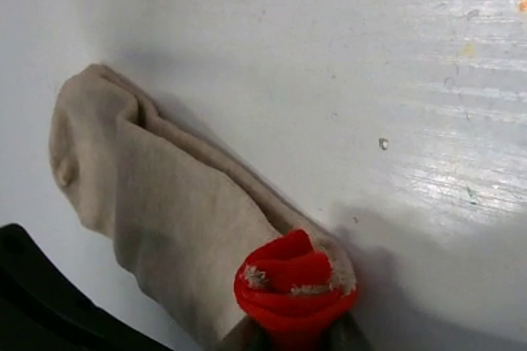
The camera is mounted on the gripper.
the beige sock seen at (179, 205) side relative to gripper (left/right): Left
jaw tips to the beige sock seen at (179, 205) forward along the gripper's pointing direction: 0.049 m
